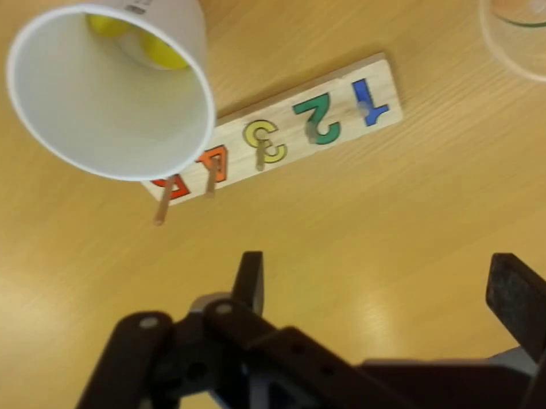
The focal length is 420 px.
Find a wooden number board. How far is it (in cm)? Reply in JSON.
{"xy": [353, 98], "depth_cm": 30.5}
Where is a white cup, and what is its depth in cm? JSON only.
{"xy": [100, 114], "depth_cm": 23.5}
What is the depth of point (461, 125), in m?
0.341
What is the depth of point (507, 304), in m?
0.146
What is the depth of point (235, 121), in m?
0.314
